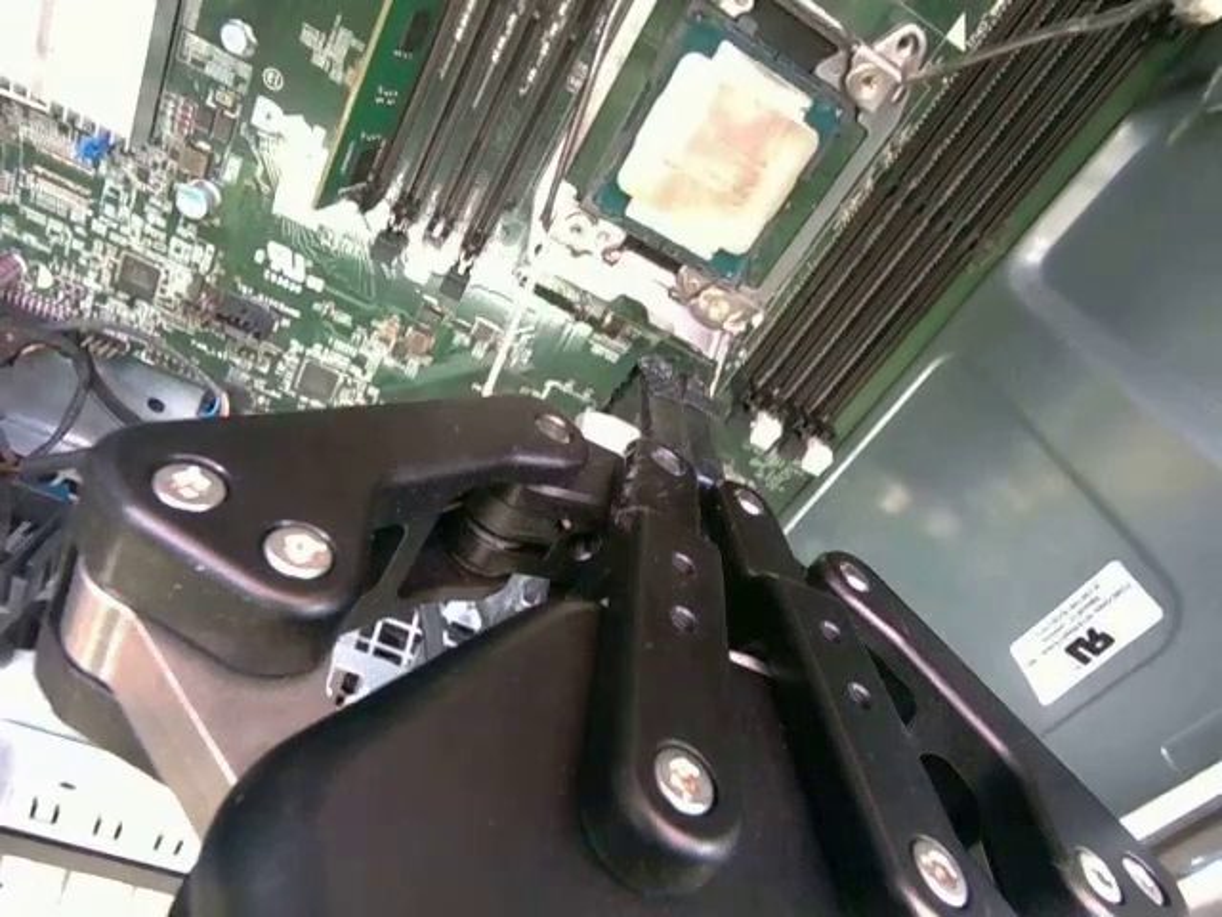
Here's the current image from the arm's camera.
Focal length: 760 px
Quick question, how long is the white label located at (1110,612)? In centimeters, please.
It comes to about 2.9 centimeters.
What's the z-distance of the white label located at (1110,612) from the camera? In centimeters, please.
About 15.1 centimeters.
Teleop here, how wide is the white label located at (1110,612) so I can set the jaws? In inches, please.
Something like 0.6 inches.
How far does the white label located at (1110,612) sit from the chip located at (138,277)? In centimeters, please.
26.6 centimeters
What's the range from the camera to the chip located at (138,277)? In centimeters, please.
22.4 centimeters from the camera.
